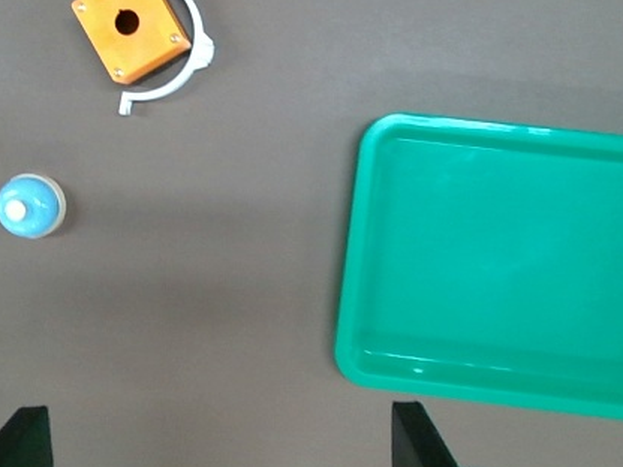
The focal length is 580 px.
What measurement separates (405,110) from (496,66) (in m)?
0.092

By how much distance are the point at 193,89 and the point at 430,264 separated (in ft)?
0.940

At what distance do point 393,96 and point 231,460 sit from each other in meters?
0.409

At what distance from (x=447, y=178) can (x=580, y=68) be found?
15.7cm

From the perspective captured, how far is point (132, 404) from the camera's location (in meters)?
0.605

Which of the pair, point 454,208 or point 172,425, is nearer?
point 454,208

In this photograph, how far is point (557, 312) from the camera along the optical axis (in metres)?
0.592

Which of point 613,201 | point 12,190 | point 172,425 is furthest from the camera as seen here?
point 172,425

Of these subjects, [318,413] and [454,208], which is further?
[318,413]

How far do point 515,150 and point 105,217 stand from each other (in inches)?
15.89

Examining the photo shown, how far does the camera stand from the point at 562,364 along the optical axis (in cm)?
60.2

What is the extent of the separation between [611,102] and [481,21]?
0.470 ft

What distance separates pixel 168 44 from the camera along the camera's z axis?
1.565 ft

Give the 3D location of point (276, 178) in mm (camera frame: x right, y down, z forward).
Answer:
(-35, -54, 564)

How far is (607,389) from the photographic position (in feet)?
1.959

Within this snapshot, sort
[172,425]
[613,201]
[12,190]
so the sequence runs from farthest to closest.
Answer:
[172,425] → [613,201] → [12,190]

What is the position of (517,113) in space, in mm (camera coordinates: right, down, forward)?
(192, -114, 557)

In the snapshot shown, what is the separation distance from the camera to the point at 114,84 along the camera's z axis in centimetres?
54.4

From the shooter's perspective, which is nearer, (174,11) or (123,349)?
(174,11)

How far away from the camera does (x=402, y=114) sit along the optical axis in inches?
20.82

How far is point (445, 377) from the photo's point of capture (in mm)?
581

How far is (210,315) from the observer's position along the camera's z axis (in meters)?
0.588

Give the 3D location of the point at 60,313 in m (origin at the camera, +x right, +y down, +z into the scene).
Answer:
(-0.261, 0.084, 0.585)
